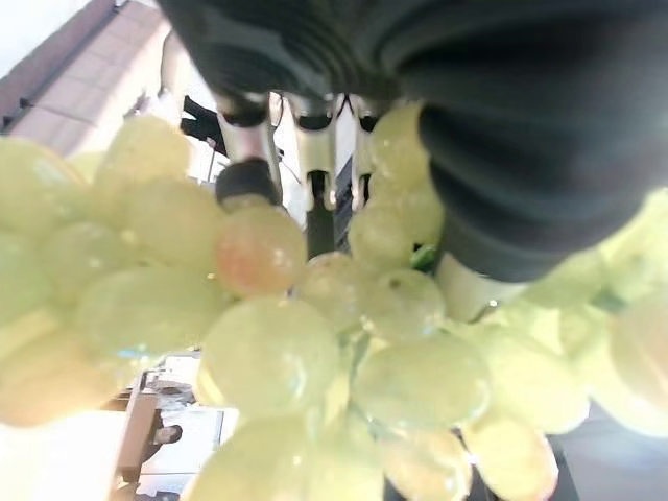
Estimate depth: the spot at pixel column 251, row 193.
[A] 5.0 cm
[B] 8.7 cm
[B]
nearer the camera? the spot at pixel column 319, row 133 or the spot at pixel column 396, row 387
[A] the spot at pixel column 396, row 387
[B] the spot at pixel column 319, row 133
[A]
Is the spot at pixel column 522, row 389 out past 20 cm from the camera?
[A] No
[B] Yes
[A]
